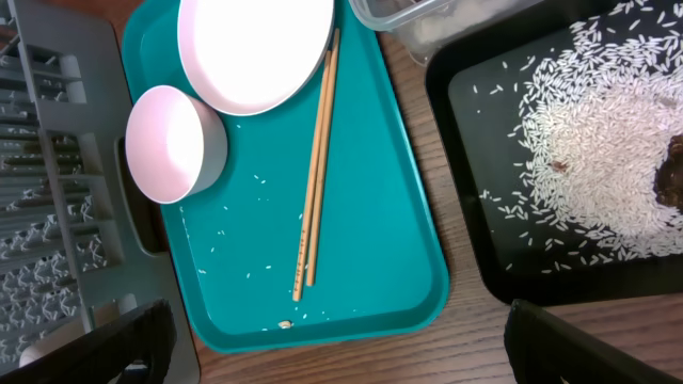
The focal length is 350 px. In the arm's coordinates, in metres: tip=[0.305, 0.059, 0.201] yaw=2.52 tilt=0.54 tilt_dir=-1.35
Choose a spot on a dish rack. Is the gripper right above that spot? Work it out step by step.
Dish rack: at (79, 265)
Spot straight below the gripper: (443, 216)
Gap right in the picture ~ -0.342 m
Gap up in the picture ~ -0.062 m
Picture right, in the arm's axes = (cos(yaw), sin(yaw)) = (cos(2.52), sin(2.52)) = (-0.813, 0.582)
Picture up, in the arm's axes = (-sin(yaw), cos(yaw)) = (-0.582, -0.813)
Move = gap right * picture right + gap up * picture up = -0.342 * (-0.813, 0.582) + (-0.062) * (-0.582, -0.813) = (0.314, -0.149) m
Target = tip + move = (0.305, 0.059) + (0.314, -0.149) = (0.619, -0.090) m
Length of the move = sqrt(0.314**2 + (-0.149)**2) = 0.348 m
Lined up (within 0.02 m)? 0.348 >= 0.02, so no
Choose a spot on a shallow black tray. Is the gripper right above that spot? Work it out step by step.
Shallow black tray: at (638, 277)
Spot straight below the gripper: (443, 216)
Gap right in the picture ~ 0.125 m
Gap up in the picture ~ -0.031 m
Picture right, in the arm's axes = (cos(yaw), sin(yaw)) = (cos(2.52), sin(2.52)) = (-0.813, 0.582)
Picture up, in the arm's axes = (-sin(yaw), cos(yaw)) = (-0.582, -0.813)
Move = gap right * picture right + gap up * picture up = 0.125 * (-0.813, 0.582) + (-0.031) * (-0.582, -0.813) = (-0.084, 0.098) m
Target = tip + move = (0.305, 0.059) + (-0.084, 0.098) = (0.221, 0.157) m
Length of the move = sqrt((-0.084)**2 + 0.098**2) = 0.129 m
Lined up (within 0.02 m)? 0.129 >= 0.02, so no
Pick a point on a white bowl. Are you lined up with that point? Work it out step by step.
White bowl: at (176, 139)
Spot straight below the gripper: (443, 216)
Gap right in the picture ~ -0.295 m
Gap up in the picture ~ 0.069 m
Picture right, in the arm's axes = (cos(yaw), sin(yaw)) = (cos(2.52), sin(2.52)) = (-0.813, 0.582)
Picture up, in the arm's axes = (-sin(yaw), cos(yaw)) = (-0.582, -0.813)
Move = gap right * picture right + gap up * picture up = -0.295 * (-0.813, 0.582) + 0.069 * (-0.582, -0.813) = (0.200, -0.228) m
Target = tip + move = (0.305, 0.059) + (0.200, -0.228) = (0.505, -0.169) m
Length of the move = sqrt(0.200**2 + (-0.228)**2) = 0.303 m
Lined up (within 0.02 m)? 0.303 >= 0.02, so no
